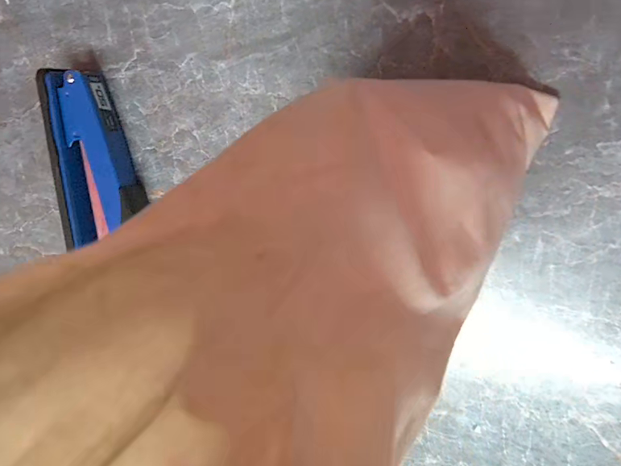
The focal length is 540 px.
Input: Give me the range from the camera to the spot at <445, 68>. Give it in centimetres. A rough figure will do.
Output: Depth: 31 cm.
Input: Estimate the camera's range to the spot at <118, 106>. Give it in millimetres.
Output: Close to 422 mm.
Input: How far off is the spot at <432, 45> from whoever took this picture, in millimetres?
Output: 309 mm from the camera.
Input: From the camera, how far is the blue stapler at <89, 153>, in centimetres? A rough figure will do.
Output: Estimated at 41 cm.
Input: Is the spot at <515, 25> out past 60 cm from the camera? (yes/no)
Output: no
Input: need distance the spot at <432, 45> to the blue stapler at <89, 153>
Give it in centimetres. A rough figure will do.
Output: Best guess: 26 cm.
